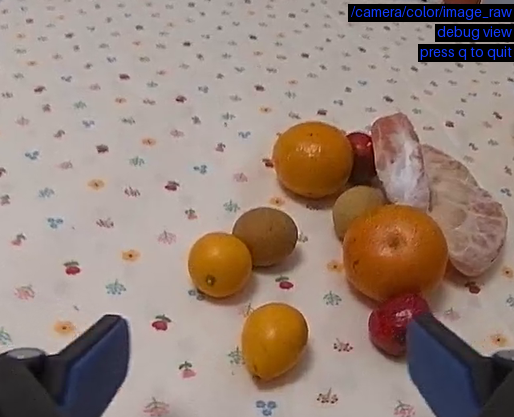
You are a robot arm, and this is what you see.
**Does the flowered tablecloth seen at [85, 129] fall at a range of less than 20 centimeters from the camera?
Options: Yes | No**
No

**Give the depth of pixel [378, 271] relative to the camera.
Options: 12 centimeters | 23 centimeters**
23 centimeters

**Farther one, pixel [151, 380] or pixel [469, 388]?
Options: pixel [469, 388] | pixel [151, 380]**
pixel [151, 380]

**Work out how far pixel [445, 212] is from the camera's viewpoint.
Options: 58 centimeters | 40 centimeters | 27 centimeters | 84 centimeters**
27 centimeters

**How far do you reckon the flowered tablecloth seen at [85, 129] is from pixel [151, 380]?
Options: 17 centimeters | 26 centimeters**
17 centimeters

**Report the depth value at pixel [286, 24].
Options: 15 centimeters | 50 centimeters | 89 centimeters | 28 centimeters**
50 centimeters

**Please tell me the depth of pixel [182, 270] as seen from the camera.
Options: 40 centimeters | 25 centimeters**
25 centimeters

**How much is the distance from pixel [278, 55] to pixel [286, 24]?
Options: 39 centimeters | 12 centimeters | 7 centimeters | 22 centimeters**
7 centimeters

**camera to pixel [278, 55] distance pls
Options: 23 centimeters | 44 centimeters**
44 centimeters

